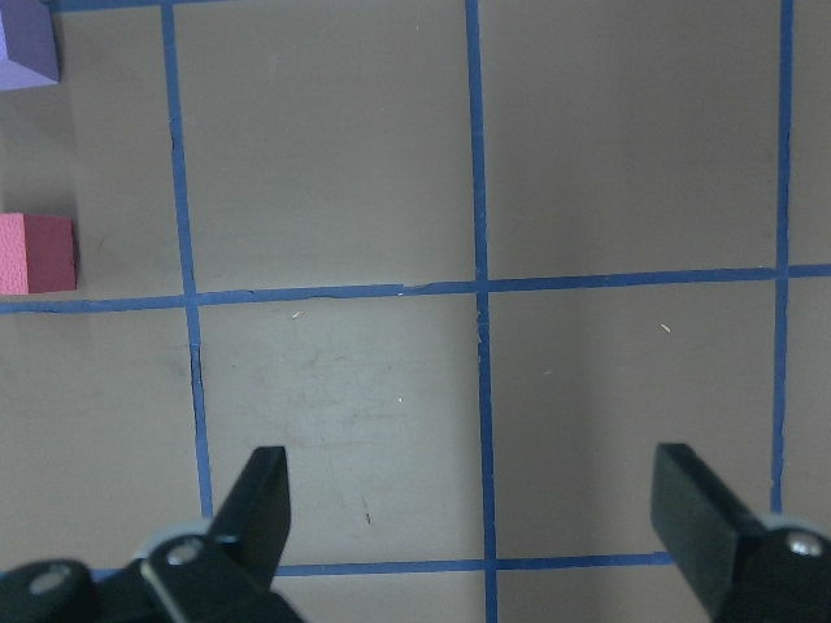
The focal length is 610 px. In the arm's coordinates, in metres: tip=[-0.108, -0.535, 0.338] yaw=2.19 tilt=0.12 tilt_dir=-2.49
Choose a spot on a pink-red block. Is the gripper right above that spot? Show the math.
Pink-red block: pixel (37, 255)
Spot straight below the gripper: (452, 322)
Gap right in the image ≈ -0.314 m
Gap up in the image ≈ 0.059 m
Image right, in the arm's axes = (cos(yaw), sin(yaw)) = (cos(2.19), sin(2.19)) = (-0.580, 0.814)
Image up, in the arm's axes = (-sin(yaw), cos(yaw)) = (-0.814, -0.580)
Move = gap right * image right + gap up * image up = -0.314 * (-0.580, 0.814) + 0.059 * (-0.814, -0.580) = (0.134, -0.290) m
Target = tip + move = (-0.108, -0.535) + (0.134, -0.290) = (0.026, -0.825) m
Length of the move = sqrt(0.134^2 + (-0.290)^2) = 0.319 m
Lined up (within 0.02 m)? 0.319 >= 0.02, so no
